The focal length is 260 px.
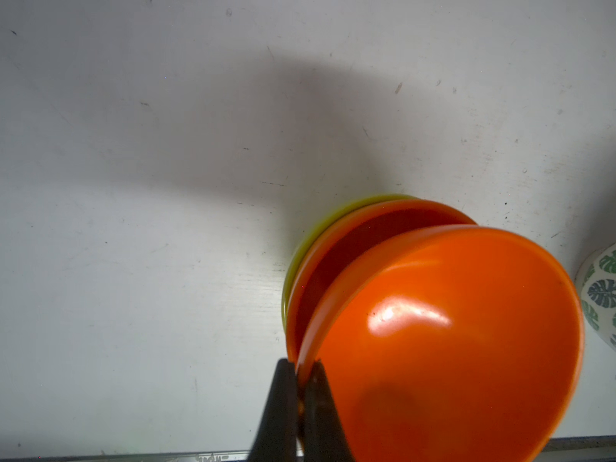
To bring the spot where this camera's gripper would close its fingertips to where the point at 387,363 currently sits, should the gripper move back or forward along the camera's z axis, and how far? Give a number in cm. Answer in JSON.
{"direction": "forward", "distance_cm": 3.8}

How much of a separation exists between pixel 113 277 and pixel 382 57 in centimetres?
22.5

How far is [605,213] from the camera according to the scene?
0.758 feet

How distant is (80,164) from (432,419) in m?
0.234

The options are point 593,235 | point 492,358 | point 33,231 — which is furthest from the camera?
point 593,235

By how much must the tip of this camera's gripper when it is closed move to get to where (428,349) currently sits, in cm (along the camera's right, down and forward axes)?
(6.2, 0.7, 3.6)

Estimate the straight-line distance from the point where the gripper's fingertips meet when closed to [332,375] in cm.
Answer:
3.6

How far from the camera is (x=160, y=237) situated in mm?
170

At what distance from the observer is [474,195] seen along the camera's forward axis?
204 millimetres

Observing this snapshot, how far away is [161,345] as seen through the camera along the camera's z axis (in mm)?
187

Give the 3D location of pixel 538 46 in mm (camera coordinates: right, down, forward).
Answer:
(165, -124, 187)

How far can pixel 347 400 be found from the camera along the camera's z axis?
0.416 ft

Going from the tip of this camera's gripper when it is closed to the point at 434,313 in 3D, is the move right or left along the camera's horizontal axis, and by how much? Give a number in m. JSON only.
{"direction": "right", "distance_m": 0.064}

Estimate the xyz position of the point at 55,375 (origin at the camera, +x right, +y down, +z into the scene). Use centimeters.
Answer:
(-17.7, 9.5, 17.9)

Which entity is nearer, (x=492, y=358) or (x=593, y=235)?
(x=492, y=358)

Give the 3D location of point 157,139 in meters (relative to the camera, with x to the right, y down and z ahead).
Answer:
(-0.094, -0.053, 0.158)

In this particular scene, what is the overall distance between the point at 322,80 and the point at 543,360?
0.178 metres

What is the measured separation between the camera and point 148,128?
15.5 centimetres

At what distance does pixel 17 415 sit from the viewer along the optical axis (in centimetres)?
18.1

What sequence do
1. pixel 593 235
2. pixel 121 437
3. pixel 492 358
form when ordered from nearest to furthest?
1. pixel 492 358
2. pixel 121 437
3. pixel 593 235

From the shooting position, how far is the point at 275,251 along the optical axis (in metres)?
0.187

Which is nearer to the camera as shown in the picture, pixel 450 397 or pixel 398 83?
pixel 450 397

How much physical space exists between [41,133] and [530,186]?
1.120 feet

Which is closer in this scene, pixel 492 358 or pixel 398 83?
pixel 492 358

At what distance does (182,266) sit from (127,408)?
115mm

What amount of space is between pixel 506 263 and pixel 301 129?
13.0 centimetres

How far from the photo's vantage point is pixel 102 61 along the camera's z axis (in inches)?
5.67
